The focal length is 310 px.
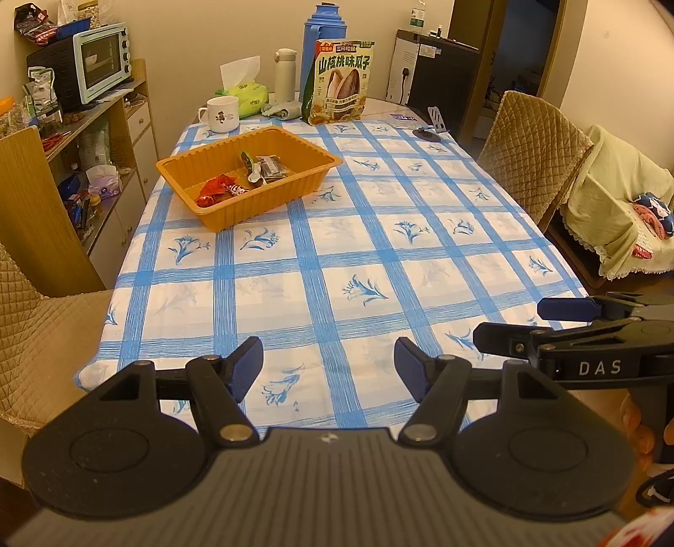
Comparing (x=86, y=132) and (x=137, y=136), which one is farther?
(x=137, y=136)

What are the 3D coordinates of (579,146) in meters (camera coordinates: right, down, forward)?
(0.821, -0.393, 0.729)

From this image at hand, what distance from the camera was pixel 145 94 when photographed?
46.75 inches

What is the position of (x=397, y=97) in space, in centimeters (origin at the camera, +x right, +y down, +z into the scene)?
(31.7, -77.9, 128.0)

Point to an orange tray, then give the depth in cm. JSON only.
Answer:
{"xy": [270, 201], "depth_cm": 49.5}

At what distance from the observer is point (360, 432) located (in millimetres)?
60

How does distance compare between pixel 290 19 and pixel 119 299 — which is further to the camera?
pixel 290 19

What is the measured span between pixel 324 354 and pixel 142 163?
1.401m

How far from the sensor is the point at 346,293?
405 mm

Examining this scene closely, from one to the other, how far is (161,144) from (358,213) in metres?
1.425

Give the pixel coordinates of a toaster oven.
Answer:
[93,63]

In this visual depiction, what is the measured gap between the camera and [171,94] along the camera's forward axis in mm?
1252

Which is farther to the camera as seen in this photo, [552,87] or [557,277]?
[552,87]

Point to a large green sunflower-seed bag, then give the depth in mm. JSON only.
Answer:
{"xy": [339, 82], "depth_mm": 741}

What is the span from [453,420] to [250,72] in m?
0.966

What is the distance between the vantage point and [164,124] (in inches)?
53.47

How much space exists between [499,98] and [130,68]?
3.651m

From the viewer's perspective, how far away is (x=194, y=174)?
1.774 feet

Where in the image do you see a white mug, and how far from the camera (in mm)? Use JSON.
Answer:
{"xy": [219, 115], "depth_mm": 689}

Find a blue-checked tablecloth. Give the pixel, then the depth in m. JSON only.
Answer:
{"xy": [358, 261], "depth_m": 0.448}

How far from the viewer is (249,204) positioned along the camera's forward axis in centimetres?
46.2

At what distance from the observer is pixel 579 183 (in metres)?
1.541
